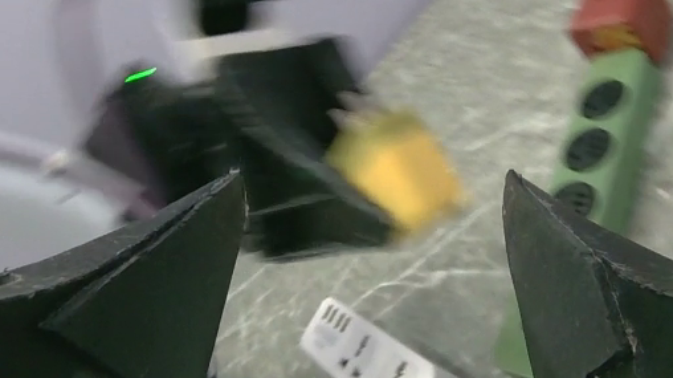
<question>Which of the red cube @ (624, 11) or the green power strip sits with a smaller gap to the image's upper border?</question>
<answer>the red cube</answer>
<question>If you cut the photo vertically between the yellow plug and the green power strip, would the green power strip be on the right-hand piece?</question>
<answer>yes</answer>
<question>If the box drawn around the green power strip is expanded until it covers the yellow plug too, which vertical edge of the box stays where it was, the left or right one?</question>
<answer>right</answer>
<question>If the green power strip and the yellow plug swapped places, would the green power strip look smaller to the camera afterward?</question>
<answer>no</answer>
